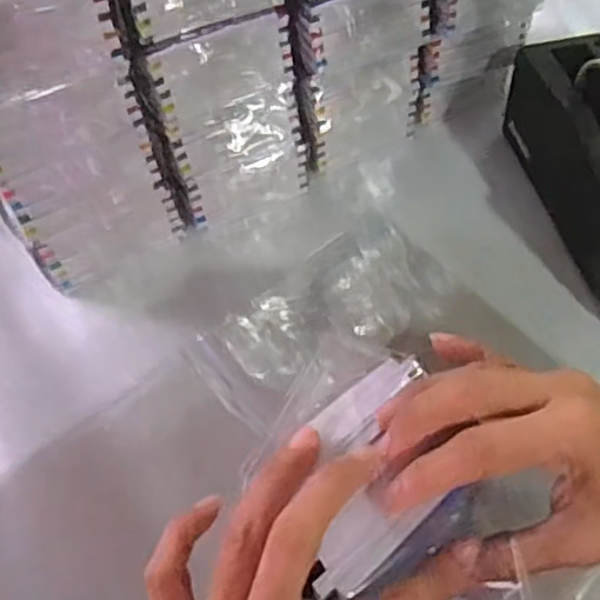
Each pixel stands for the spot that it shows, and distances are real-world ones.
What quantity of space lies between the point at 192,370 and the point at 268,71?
7.75 inches

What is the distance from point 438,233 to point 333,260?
7.9 centimetres

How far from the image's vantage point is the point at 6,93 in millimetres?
378

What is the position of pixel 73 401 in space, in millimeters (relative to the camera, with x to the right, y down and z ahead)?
(-134, 57, 476)

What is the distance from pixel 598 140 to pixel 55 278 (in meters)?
0.370

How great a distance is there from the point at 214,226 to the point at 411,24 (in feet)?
0.665

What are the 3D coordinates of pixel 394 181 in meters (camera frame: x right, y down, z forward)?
(0.074, -0.093, 0.552)

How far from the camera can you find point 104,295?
1.684 feet

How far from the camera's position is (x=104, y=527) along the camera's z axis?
433 mm

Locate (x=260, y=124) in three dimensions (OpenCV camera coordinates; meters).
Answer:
(-0.026, -0.121, 0.486)

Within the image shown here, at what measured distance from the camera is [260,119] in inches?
19.02

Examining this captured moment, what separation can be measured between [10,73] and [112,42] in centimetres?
5.2

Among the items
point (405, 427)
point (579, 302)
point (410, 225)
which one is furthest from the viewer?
point (410, 225)

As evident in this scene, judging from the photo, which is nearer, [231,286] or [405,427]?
[405,427]

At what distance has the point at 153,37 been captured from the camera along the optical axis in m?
0.398

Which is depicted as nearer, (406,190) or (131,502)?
(131,502)

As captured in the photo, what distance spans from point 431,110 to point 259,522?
15.40 inches

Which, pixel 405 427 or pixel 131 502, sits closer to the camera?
pixel 405 427

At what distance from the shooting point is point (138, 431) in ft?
1.523

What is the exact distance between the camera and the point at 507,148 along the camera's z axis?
54.9cm

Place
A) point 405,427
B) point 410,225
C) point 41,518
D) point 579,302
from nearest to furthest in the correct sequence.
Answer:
point 405,427 < point 41,518 < point 579,302 < point 410,225

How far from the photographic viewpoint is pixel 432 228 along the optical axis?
0.524 m

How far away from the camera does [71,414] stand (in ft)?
1.546
